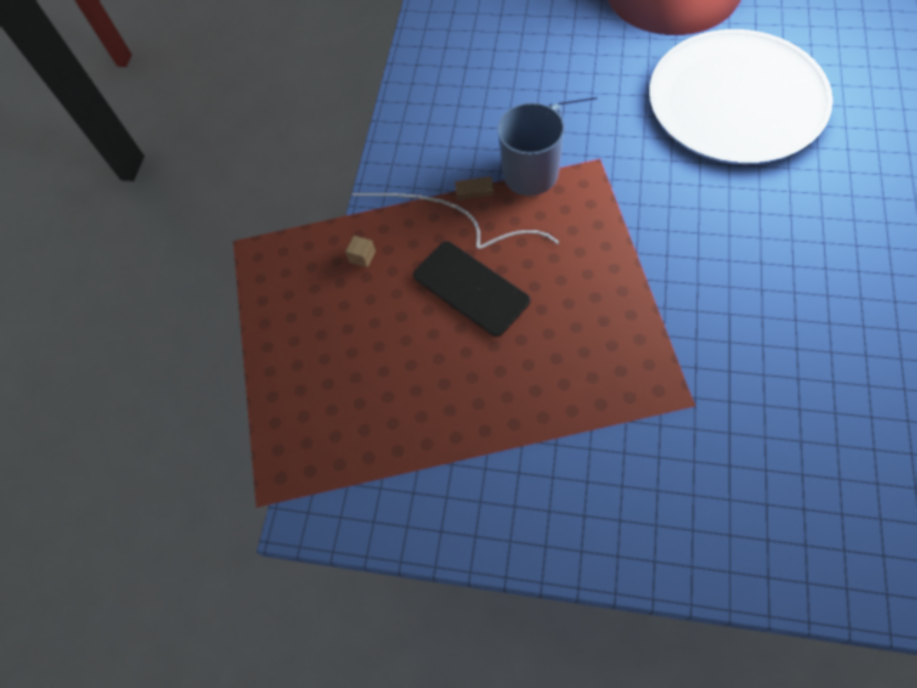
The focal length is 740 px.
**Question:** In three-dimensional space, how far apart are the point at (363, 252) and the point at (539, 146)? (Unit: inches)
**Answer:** 11.6

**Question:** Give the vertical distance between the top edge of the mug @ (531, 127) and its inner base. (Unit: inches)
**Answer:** 3.5

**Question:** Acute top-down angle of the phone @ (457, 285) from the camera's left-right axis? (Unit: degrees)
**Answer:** 41

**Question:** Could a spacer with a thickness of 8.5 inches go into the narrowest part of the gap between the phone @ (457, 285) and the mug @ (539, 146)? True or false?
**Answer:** false

